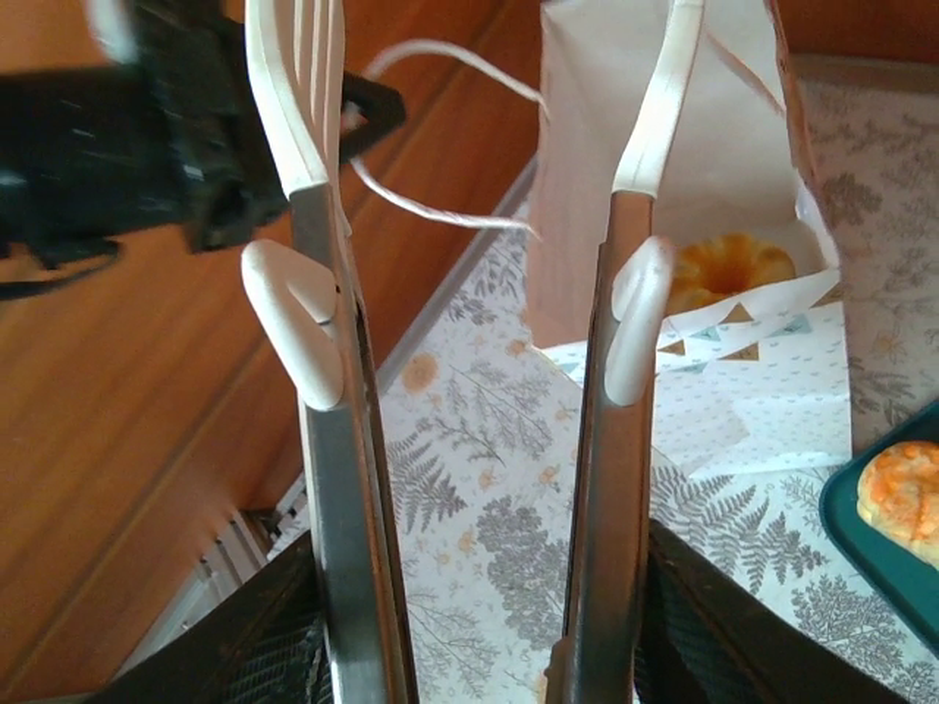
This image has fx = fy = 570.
The distance from the camera to the yellow pastry at 898,487 comes out to 32.7 cm.
The straight-line distance between the gripper tips and the white paper bag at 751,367 is 18.4 cm.
With respect to the gripper tips, the lateral displacement of the yellow pastry at 898,487 is 24.4 cm to the right.
